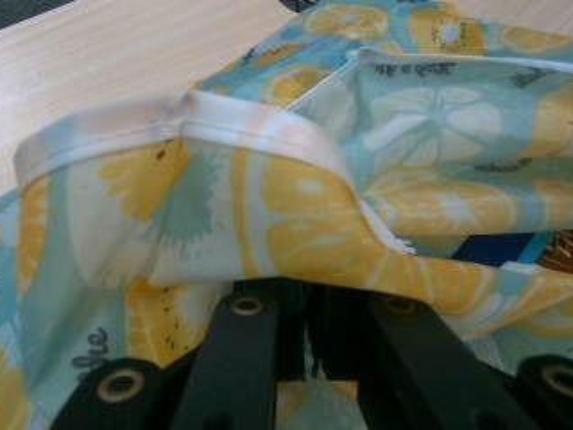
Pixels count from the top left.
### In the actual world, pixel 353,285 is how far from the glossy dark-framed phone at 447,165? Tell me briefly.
I can't find the glossy dark-framed phone in this picture.

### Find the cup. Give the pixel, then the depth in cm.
I can't see the cup here.

